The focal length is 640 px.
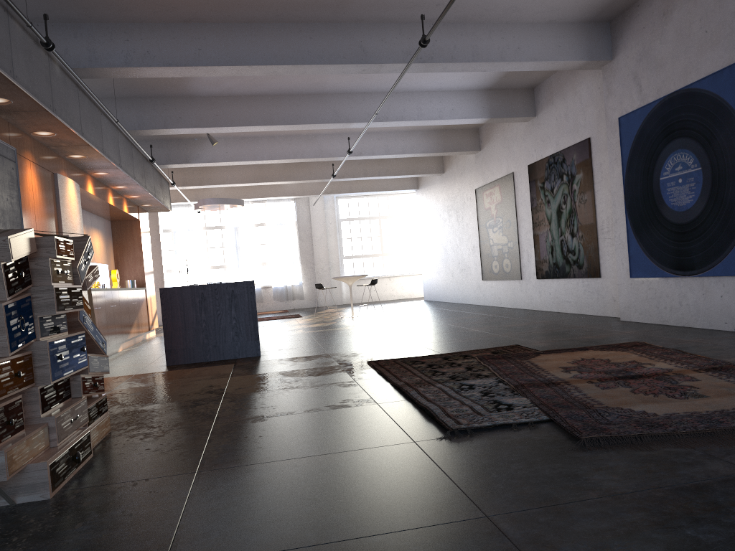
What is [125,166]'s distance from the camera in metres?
9.43

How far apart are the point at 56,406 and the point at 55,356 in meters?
0.30

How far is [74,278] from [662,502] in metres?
3.32

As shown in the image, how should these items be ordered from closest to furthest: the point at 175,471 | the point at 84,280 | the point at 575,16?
1. the point at 175,471
2. the point at 84,280
3. the point at 575,16

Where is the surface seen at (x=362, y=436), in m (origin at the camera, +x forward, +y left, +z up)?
(3.55, 0.18, -0.82)

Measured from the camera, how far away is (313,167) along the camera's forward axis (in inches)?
640

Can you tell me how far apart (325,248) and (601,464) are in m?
19.4

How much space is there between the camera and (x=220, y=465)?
3192mm

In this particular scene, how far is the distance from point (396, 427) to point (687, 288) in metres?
4.99

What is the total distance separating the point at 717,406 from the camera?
3.44 metres

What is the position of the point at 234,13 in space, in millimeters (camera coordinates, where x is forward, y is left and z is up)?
(7148, 1805, 3107)

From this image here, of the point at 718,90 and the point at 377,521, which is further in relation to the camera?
the point at 718,90

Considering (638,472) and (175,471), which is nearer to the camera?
(638,472)

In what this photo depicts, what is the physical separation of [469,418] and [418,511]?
1.34m

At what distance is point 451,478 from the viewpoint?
2704mm

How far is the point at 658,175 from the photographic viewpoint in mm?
7638

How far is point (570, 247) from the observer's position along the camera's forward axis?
34.2ft

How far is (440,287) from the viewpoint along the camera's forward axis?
18.3m

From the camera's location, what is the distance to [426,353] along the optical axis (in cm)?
694

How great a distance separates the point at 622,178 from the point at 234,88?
5918 mm

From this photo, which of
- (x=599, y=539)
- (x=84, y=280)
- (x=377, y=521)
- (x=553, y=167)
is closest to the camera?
(x=599, y=539)

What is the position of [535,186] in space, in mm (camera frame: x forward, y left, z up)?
(11535, -2549, 1874)

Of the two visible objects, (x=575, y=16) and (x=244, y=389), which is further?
(x=575, y=16)
